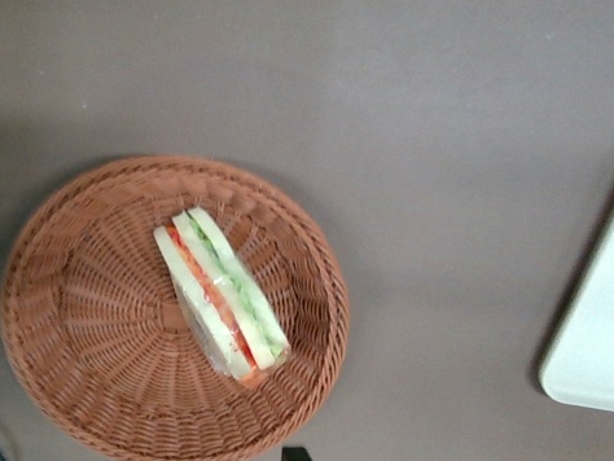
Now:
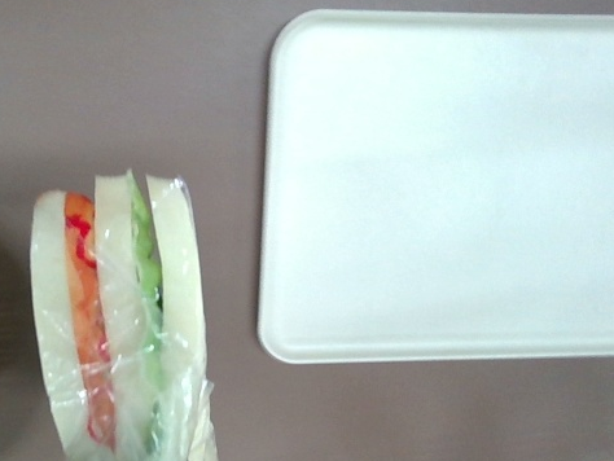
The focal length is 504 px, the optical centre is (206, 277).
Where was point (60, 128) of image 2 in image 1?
[447, 175]
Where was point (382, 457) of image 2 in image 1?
out of view
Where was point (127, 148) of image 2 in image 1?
[494, 200]
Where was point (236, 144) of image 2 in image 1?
[583, 213]
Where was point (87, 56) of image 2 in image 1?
[493, 122]
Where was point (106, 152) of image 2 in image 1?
[476, 200]
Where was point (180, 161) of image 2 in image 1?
[532, 218]
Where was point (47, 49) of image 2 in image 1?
[463, 111]
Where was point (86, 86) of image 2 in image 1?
[482, 145]
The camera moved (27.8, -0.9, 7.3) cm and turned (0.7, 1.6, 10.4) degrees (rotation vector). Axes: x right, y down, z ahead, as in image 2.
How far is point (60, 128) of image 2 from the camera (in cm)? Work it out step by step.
In image 1: (447, 175)
Lens distortion: small
Without the rotation = (447, 175) rotated by (-0.7, -1.6, -10.4) degrees = (408, 143)
Shift in x = 408 − 60 = 348 px
Pixels from centre = 408 − 206 = 202 px
Depth = (focal length × move right − pixels from centre × move ahead) / shift = (504 × 27.8 − 202 × 7.3) / 348 = (14011.2 − 1474.6) / 348 = 12536.6 / 348 = 36.0 cm
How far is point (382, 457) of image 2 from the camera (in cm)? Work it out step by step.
In image 1: out of view, so can't triangulate
Depth by eye ≈ 47.8 cm
